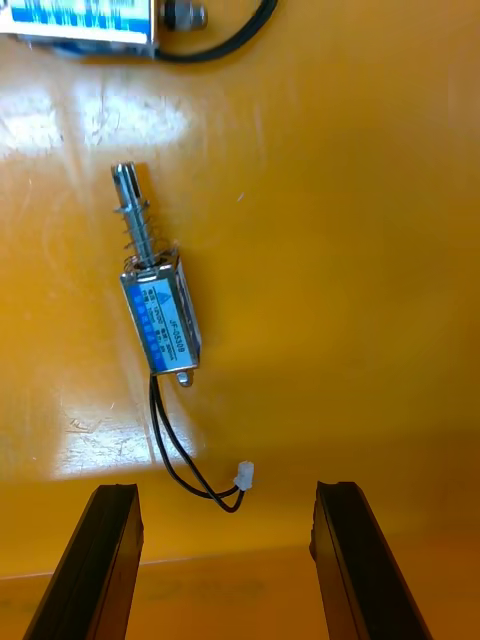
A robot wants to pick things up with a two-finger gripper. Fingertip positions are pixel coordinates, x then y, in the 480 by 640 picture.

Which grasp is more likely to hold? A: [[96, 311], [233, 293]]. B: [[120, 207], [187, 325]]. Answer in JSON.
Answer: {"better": "A", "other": "too_narrow"}

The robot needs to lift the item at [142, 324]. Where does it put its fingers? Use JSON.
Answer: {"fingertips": [[89, 282], [223, 258]]}

